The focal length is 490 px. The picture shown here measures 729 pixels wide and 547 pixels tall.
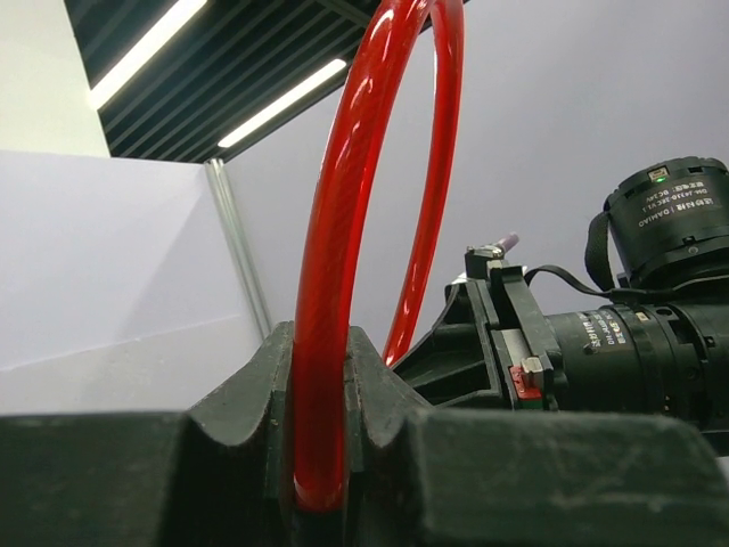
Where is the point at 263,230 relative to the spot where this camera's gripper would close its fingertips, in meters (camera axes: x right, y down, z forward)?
(-0.207, -0.112, 0.917)

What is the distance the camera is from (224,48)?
7.887 feet

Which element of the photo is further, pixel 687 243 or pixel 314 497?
pixel 687 243

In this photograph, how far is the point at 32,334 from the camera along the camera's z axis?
0.701m

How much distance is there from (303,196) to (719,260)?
0.834 m

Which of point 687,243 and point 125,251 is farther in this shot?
point 125,251

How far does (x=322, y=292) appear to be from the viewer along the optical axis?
110 millimetres

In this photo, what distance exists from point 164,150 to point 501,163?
2653 millimetres

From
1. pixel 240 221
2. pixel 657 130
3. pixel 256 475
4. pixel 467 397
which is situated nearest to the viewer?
pixel 256 475

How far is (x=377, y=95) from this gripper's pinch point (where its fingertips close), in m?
0.071

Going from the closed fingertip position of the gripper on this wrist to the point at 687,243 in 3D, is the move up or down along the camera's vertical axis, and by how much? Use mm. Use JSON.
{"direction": "up", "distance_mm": 32}

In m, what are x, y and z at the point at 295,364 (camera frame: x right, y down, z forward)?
(-0.016, 0.021, 0.112)

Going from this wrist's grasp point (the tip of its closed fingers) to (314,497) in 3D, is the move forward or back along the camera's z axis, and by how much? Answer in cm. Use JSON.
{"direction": "back", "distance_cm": 3.7}

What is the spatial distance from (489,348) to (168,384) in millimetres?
796

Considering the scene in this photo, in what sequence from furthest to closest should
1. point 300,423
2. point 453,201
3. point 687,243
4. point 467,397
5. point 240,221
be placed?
point 240,221, point 453,201, point 687,243, point 467,397, point 300,423

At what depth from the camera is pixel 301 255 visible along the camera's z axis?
1.022 m

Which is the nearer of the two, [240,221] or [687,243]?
[687,243]

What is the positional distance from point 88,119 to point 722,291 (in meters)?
1.237

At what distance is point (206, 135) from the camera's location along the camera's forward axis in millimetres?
2944

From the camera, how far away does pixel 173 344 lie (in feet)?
2.944

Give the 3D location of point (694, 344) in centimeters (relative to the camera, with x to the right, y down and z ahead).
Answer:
(13.1, 2.9, 20.6)

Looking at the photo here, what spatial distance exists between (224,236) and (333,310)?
40.06 inches

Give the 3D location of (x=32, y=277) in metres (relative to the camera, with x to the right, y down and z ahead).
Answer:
(-0.515, 0.006, 0.721)

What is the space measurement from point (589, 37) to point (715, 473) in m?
0.818

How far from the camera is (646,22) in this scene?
0.680 metres

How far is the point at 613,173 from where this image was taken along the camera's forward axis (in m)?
0.716

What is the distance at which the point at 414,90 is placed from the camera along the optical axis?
33.52 inches
